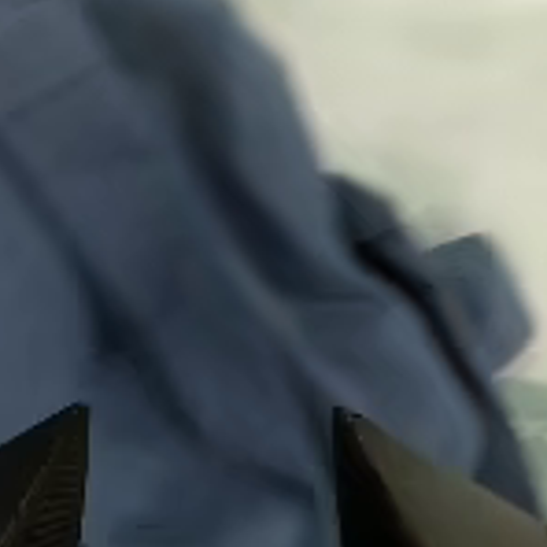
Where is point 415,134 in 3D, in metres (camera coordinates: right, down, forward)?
(0.053, -0.052, 0.337)

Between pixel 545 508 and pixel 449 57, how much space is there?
17.7 centimetres

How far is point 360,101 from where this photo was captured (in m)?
0.332

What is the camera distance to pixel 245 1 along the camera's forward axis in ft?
1.055

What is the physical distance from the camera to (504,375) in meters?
0.342

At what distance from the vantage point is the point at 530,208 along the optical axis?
349mm

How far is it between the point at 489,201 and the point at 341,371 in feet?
0.406

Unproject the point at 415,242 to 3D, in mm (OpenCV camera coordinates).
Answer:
(53, -12, 338)

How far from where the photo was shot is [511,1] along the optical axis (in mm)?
353

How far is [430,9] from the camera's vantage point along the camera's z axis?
0.342 metres

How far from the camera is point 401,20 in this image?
13.32 inches

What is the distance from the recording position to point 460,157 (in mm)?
342

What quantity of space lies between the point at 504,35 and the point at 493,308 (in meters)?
0.108

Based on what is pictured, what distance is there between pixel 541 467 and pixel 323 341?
13.8 cm

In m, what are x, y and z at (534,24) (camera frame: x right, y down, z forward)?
(0.101, -0.097, 0.355)

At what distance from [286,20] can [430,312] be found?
118 mm

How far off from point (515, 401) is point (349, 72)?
13.9 cm

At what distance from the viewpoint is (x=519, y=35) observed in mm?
353
